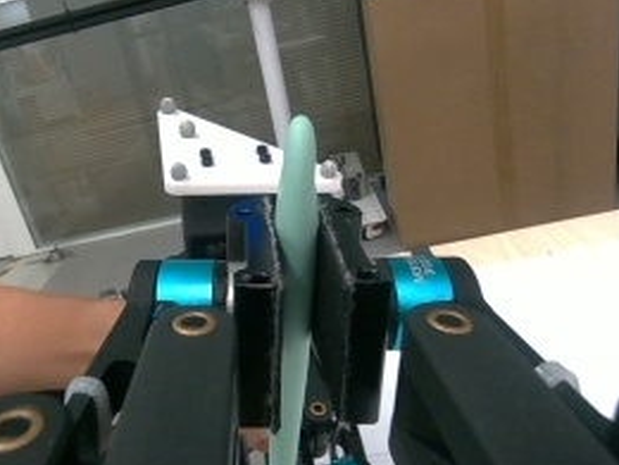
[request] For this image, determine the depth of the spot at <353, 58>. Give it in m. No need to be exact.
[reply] Around 2.5 m.
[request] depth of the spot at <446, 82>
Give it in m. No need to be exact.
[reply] Around 1.8 m.
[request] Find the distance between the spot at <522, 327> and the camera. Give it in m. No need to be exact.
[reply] Around 0.4 m.
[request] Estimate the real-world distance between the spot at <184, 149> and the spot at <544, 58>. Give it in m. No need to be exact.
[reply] Around 1.9 m.
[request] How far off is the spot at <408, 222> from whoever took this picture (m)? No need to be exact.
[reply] Around 2.0 m.
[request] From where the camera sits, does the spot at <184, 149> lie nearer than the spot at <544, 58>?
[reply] Yep.
